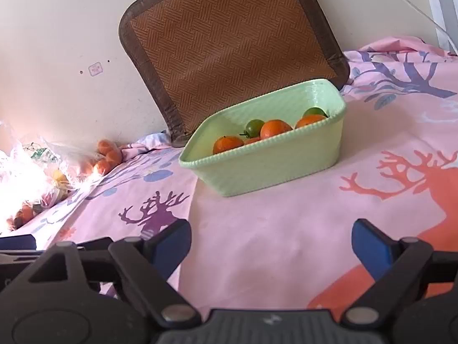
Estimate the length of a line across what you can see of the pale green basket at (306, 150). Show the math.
Real size ≈ 14.7 cm
Edge pixels: (185, 167), (344, 115)
Apparent size = sqrt((344 - 185)^2 + (167 - 115)^2) = 167 px
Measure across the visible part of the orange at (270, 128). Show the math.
Real size ≈ 2.8 cm
Edge pixels: (260, 132), (286, 123)
Apparent size = sqrt((286 - 260)^2 + (132 - 123)^2) = 28 px
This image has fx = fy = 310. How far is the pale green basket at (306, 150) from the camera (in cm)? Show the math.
Distance from the camera = focal length * real size / apparent size = 310 * 14.7 / 167 = 27.3 cm
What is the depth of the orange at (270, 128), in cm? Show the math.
Distance from the camera = focal length * real size / apparent size = 310 * 2.8 / 28 = 31.0 cm
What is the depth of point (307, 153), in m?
0.270
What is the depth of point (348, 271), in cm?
17.7
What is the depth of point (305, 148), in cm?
26.5
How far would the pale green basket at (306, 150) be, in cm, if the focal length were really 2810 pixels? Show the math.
Distance from the camera = focal length * real size / apparent size = 2810 * 14.7 / 167 = 247.3 cm
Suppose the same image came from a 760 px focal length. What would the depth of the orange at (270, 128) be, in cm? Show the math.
Distance from the camera = focal length * real size / apparent size = 760 * 2.8 / 28 = 76.0 cm
